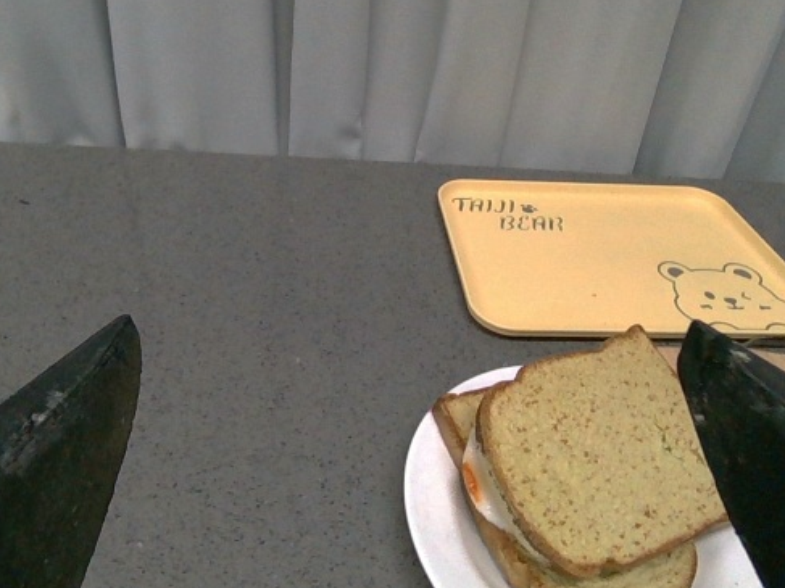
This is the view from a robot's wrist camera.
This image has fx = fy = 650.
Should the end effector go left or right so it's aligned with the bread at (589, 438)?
right
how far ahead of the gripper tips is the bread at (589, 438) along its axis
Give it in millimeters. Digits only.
161
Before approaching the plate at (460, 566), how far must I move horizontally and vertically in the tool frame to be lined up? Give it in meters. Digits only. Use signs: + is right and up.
0.050, -0.245
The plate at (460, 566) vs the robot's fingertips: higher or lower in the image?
lower
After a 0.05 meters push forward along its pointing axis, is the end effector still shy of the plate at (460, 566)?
yes
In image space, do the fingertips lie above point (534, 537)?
yes
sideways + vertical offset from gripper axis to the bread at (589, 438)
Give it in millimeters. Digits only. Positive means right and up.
122, -202
